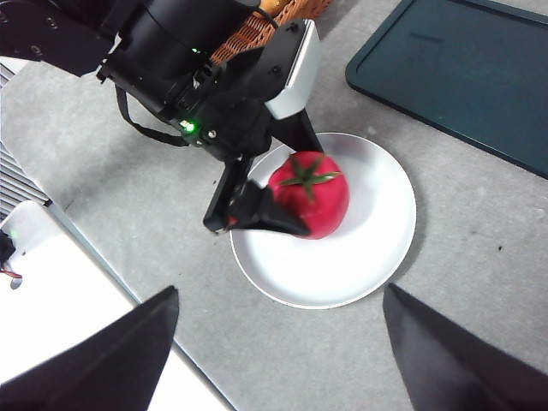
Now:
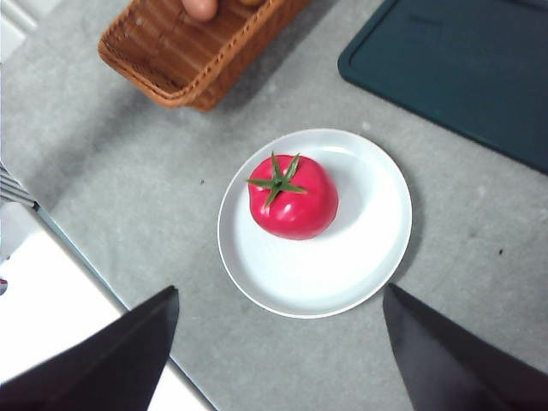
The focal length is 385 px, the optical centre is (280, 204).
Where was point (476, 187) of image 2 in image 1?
[476, 187]
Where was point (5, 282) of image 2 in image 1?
[20, 276]
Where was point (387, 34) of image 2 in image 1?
[392, 46]
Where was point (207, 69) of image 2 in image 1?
hidden
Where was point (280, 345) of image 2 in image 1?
[289, 336]
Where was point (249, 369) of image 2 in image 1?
[259, 359]
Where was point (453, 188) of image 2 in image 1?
[455, 189]
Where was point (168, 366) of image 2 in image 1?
[178, 358]
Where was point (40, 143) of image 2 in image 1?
[57, 145]
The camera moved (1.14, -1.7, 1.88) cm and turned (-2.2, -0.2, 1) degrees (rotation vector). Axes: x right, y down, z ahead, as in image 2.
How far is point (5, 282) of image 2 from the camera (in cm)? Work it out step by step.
In image 1: (20, 276)
Lens distortion: small
Without the rotation = (20, 276) rotated by (2.2, 0.2, -1) degrees = (25, 265)
Parallax in x = 25 - 5 = 20 px
Pixels from centre = 25 - 280 = -255 px
Depth = (focal length * move right - pixels from centre * move ahead) / parallax = (385 * 1.14 - (-255) * 1.88) / 20 = (438.9 - (-479.4)) / 20 = 918.3 / 20 = 45.9 cm
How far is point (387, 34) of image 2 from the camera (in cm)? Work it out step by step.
In image 1: (392, 46)
Lens distortion: small
Without the rotation = (392, 46) rotated by (2.2, 0.2, -1) degrees = (392, 26)
Parallax in y = 26 - 34 = -8 px, too small to triangulate
Depth by eye ~ 42.1 cm
